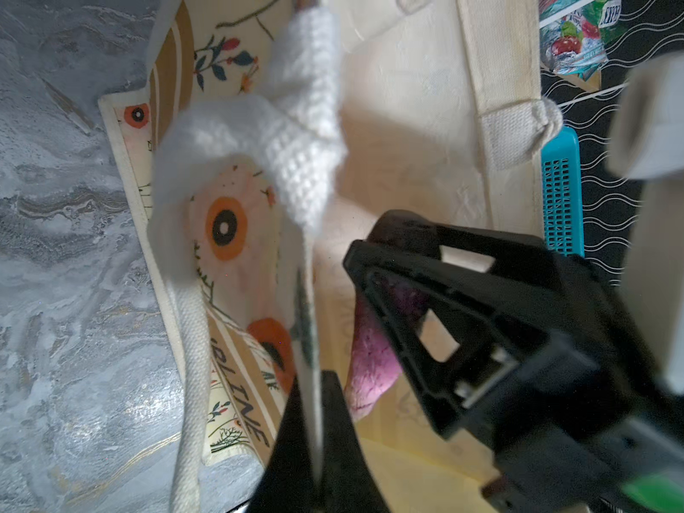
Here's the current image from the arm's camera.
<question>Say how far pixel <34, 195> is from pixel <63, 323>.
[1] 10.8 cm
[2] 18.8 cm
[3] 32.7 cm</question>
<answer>1</answer>
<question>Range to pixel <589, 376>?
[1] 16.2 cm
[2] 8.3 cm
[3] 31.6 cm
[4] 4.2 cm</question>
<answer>2</answer>
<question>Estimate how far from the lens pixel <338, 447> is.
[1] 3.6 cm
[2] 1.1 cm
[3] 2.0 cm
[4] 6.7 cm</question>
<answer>4</answer>
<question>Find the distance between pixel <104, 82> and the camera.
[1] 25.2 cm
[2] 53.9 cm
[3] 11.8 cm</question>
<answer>1</answer>
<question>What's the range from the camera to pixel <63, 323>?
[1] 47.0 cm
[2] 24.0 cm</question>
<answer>2</answer>
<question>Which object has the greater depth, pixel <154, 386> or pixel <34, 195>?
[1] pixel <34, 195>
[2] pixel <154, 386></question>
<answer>2</answer>
